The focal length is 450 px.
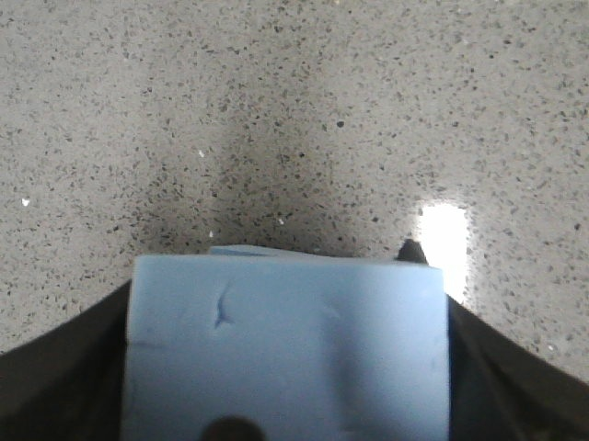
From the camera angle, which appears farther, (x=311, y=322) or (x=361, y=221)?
(x=361, y=221)

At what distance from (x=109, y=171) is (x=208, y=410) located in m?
0.17

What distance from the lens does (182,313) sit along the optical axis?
0.265 ft

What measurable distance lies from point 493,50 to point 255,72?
0.11m

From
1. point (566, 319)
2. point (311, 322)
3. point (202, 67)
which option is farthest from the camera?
point (202, 67)

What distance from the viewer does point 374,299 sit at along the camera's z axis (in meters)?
0.08

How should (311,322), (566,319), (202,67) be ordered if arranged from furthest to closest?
(202,67), (566,319), (311,322)

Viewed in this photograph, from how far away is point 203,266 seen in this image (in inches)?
3.22

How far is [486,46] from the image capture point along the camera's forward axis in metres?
0.21

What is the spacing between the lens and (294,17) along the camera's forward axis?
0.22 m

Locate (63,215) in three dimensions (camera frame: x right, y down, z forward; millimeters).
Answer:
(-114, 8, 223)

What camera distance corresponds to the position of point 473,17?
0.21 metres

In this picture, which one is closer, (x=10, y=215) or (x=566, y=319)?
(x=566, y=319)

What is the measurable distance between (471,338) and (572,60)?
0.563 ft

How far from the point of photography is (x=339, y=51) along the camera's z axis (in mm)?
215

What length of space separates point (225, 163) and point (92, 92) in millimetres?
79

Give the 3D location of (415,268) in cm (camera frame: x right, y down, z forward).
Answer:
(2.2, 1.3, 8.3)

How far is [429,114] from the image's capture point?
0.677 ft

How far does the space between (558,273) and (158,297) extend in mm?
175

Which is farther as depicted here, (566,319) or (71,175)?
(71,175)

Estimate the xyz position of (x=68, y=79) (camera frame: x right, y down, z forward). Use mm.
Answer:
(-116, -62, 232)

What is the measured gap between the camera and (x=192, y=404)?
7.9cm

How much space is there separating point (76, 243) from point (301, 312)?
17.7cm
